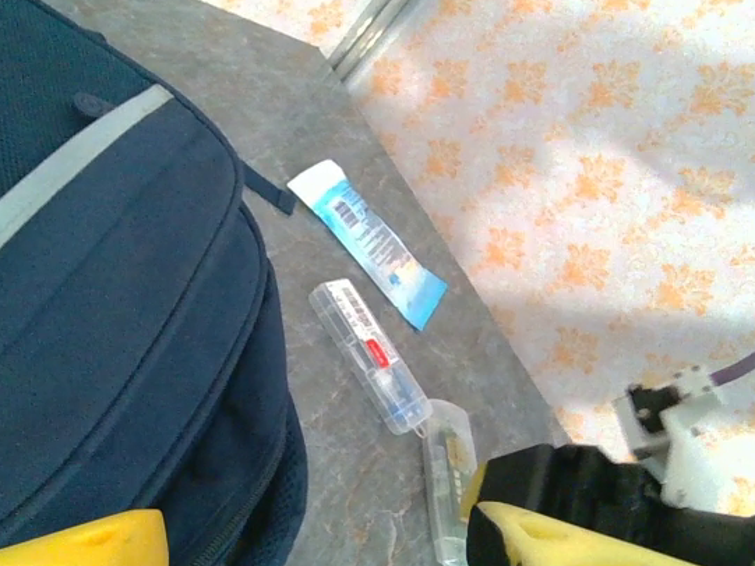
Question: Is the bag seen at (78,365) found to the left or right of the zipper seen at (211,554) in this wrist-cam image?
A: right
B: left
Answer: B

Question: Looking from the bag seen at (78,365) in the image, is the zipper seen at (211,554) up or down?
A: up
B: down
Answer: B

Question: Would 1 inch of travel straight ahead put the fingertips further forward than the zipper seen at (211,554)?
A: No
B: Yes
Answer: A

